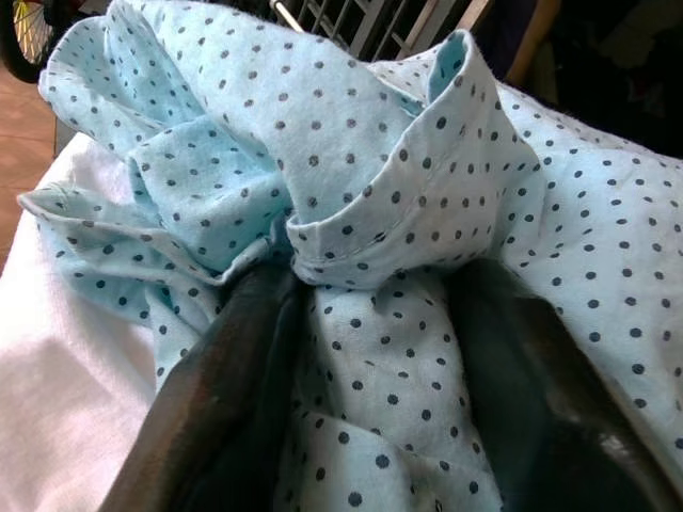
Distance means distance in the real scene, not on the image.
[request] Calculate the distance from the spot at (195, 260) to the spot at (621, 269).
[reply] 3.3 inches or so.
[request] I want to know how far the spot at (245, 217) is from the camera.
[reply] Approximately 3.2 inches.
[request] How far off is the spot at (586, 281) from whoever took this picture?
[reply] It's about 3.5 inches away.
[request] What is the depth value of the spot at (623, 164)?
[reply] Depth: 3.7 inches.
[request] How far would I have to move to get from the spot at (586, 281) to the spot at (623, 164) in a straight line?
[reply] Looks like 1.1 inches.
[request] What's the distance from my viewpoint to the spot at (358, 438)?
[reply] About 2.7 inches.
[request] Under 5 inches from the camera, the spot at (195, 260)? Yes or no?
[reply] Yes
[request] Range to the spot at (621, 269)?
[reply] 3.4 inches.
